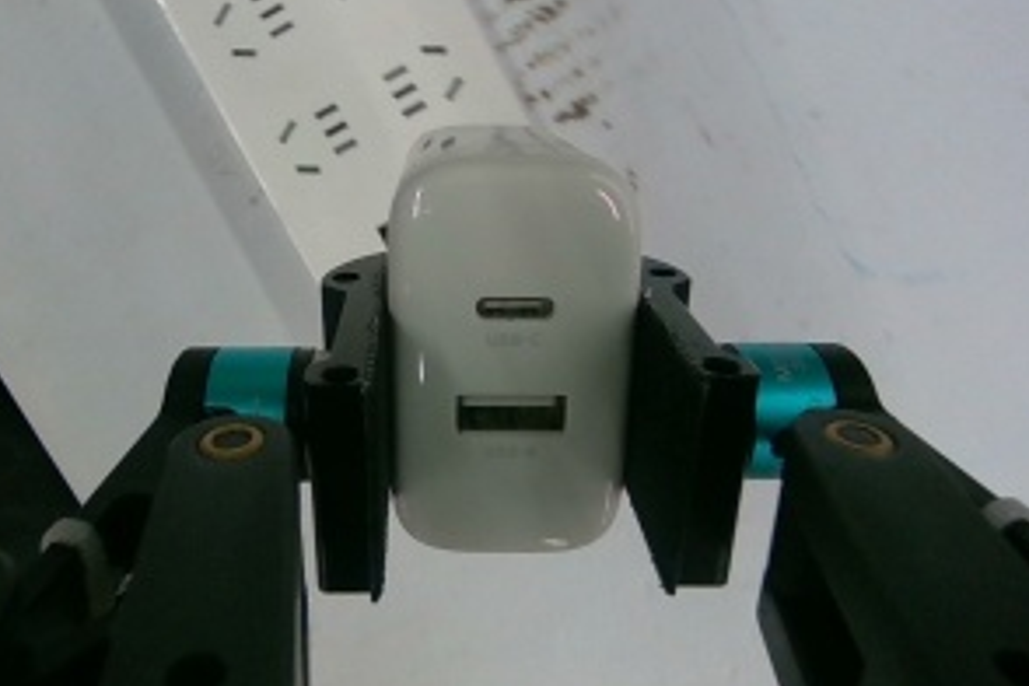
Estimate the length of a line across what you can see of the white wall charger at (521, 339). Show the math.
Physical span ≈ 2.9 cm
Edges: (397, 339), (628, 339)
Apparent span = 628 − 397 = 231 px
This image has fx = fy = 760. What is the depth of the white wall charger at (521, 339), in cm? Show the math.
Depth = focal length × physical span / apparent span = 760 × 2.9 / 231 = 9.5 cm
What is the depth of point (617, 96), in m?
0.272
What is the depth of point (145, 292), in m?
0.286
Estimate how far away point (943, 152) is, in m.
0.272
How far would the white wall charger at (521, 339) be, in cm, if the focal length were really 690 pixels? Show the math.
Depth = focal length × physical span / apparent span = 690 × 2.9 / 231 = 8.7 cm
